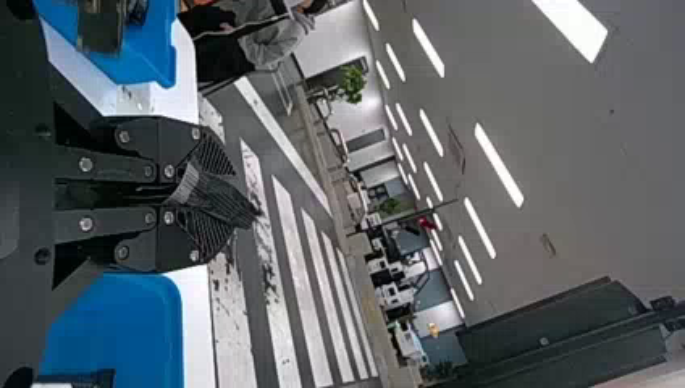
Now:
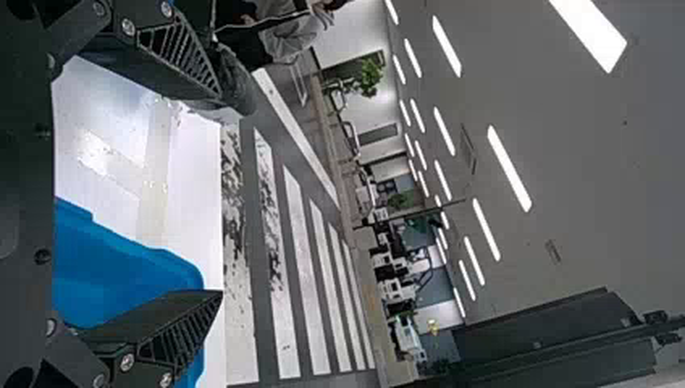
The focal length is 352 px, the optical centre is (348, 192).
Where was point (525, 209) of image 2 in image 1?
[518, 204]
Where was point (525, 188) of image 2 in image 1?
[516, 183]
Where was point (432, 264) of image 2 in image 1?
[428, 266]
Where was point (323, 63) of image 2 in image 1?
[307, 72]
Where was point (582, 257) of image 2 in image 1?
[578, 249]
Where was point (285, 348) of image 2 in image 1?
[284, 362]
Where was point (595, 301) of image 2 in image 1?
[599, 291]
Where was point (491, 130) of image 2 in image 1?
[479, 128]
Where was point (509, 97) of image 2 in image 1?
[494, 94]
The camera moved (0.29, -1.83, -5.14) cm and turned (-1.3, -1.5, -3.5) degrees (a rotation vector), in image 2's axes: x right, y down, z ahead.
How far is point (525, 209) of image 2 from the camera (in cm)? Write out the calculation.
In image 1: (518, 204)
Lens distortion: small
Without the rotation = (518, 204) rotated by (1.3, 1.5, 3.5) degrees = (529, 207)
Parallax in x = 529 − 525 = 4 px, too small to triangulate
Depth ≈ 445.1 cm
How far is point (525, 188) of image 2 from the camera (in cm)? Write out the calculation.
In image 1: (516, 183)
Lens distortion: small
Without the rotation = (516, 183) rotated by (1.3, 1.5, 3.5) degrees = (528, 186)
Parallax in x = 528 − 525 = 3 px, too small to triangulate
Depth ≈ 433.9 cm
